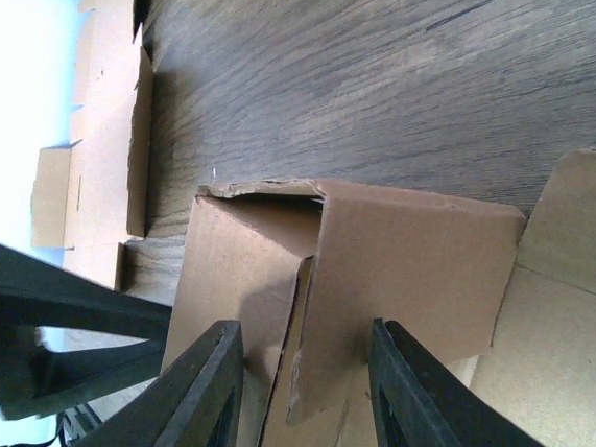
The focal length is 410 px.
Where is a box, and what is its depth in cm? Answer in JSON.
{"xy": [300, 259], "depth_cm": 8.0}
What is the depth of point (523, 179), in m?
0.137
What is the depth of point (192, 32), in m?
0.369
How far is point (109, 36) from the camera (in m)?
0.591
